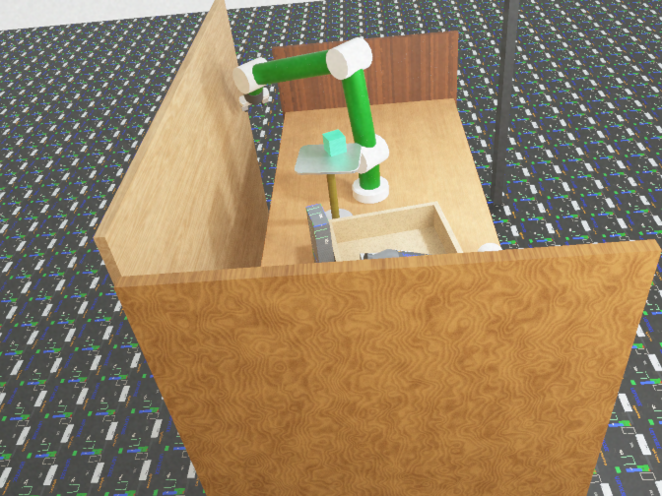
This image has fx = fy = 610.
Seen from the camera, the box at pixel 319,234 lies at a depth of 1.44 m.
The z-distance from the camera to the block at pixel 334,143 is 1.58 m.
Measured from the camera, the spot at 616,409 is 1.93 m away.
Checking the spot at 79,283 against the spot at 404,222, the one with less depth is the spot at 404,222.
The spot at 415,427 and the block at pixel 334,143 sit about 0.86 m from each other.
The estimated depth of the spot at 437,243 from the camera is 1.60 m.
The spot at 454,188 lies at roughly 1.79 m from the camera.
